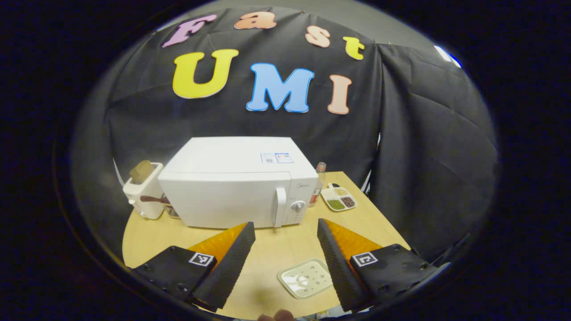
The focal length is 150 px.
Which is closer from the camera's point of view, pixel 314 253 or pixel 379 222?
pixel 314 253

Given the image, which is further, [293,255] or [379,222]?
[379,222]

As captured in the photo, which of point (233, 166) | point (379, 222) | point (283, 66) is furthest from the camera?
point (283, 66)

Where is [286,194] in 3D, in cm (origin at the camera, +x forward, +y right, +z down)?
(37.8, 0.0, 9.7)

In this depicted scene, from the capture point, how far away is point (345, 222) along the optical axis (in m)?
0.54

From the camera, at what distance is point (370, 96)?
2.638 feet

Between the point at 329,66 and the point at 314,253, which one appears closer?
the point at 314,253

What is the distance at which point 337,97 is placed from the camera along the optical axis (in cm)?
79.4

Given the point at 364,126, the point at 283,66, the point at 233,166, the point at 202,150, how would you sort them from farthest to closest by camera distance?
1. the point at 364,126
2. the point at 283,66
3. the point at 202,150
4. the point at 233,166

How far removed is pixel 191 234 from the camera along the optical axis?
376mm

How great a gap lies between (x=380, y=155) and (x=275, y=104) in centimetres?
85.2

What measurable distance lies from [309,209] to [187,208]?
489 mm

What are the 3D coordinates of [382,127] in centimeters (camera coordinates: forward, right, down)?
(86.2, 73.1, -30.4)

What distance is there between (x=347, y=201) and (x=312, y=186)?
0.38m

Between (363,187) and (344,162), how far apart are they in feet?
1.32

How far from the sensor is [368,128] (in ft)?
3.02

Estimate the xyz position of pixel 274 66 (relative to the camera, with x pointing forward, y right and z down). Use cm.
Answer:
(62.5, -6.4, -61.2)

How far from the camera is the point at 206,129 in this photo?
66.9 centimetres

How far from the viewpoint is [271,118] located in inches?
30.71

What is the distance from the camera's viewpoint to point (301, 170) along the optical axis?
15.77 inches

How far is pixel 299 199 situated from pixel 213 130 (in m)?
0.61

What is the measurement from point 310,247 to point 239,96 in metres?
0.86

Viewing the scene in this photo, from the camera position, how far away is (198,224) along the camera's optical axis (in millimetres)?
389
